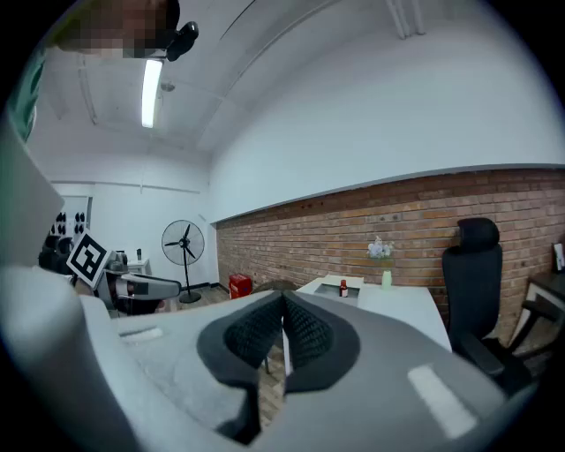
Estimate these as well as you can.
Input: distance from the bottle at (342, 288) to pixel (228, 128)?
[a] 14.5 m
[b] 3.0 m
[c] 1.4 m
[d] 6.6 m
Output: [b] 3.0 m
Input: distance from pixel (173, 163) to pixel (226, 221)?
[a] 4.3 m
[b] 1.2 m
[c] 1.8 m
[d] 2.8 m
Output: [c] 1.8 m
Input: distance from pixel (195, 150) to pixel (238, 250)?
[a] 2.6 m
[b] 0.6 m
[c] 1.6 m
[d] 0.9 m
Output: [a] 2.6 m
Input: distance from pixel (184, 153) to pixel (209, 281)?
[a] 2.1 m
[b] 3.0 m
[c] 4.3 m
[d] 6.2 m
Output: [b] 3.0 m
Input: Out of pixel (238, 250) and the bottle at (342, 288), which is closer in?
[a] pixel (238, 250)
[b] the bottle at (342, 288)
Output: [b] the bottle at (342, 288)
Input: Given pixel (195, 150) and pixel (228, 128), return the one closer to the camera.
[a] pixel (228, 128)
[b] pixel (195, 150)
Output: [a] pixel (228, 128)
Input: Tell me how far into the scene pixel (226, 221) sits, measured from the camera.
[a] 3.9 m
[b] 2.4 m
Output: [b] 2.4 m
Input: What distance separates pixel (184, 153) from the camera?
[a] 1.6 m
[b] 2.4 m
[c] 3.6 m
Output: [b] 2.4 m
